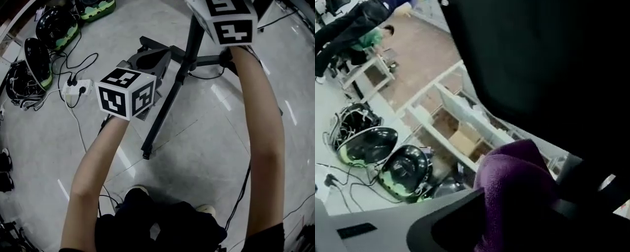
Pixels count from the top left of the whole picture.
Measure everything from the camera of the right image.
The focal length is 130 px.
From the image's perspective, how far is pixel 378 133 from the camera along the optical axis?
727 mm

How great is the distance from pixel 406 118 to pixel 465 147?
4.421ft

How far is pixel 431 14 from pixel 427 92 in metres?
2.773

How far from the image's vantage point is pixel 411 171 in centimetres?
86.8

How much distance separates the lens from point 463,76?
1819 millimetres

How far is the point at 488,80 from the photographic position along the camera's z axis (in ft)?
0.412

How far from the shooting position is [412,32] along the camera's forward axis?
116.47 inches

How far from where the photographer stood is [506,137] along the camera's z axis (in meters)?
1.328

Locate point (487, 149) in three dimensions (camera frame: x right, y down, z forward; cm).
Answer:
(21.9, 35.5, 192.2)

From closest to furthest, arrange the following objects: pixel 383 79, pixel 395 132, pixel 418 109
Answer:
pixel 395 132
pixel 418 109
pixel 383 79

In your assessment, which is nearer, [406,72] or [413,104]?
[413,104]

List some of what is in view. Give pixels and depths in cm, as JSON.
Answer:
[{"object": "purple cloth", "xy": [509, 201], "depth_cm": 8.6}]

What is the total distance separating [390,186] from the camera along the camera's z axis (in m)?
0.826

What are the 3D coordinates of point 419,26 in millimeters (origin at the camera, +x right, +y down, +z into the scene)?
(-1598, -2758, 3067)

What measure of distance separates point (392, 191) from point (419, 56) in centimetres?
271.4

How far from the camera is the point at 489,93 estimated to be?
0.456 feet

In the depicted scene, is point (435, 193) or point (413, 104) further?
point (413, 104)

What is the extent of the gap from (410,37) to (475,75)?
12.788 ft
